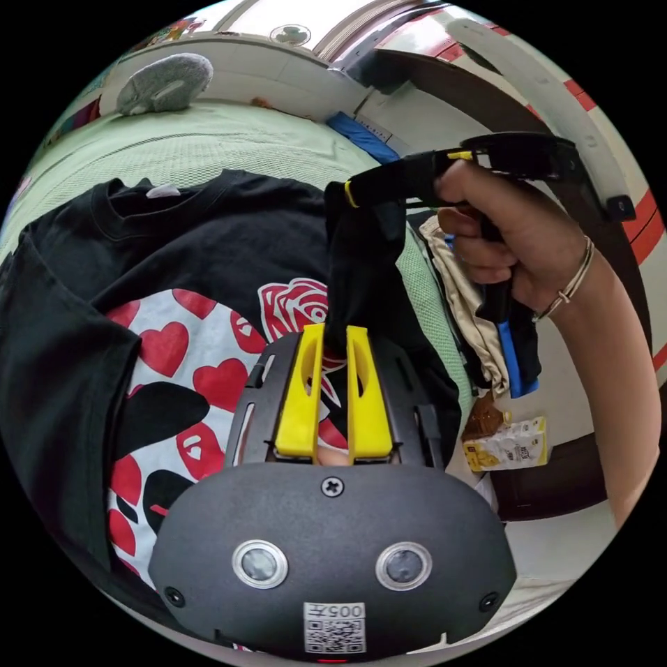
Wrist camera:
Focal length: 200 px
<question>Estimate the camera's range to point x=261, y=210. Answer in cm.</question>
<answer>Approx. 22.0 centimetres.</answer>
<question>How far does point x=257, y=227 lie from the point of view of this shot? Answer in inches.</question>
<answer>Approx. 8.1 inches.</answer>
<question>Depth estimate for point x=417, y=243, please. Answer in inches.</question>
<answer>Approx. 17.4 inches.</answer>
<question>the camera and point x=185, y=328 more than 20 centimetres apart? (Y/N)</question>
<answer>N.</answer>
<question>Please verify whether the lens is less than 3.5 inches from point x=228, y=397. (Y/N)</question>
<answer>N.</answer>
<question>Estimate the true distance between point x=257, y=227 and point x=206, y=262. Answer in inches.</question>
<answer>Approx. 3.2 inches.</answer>
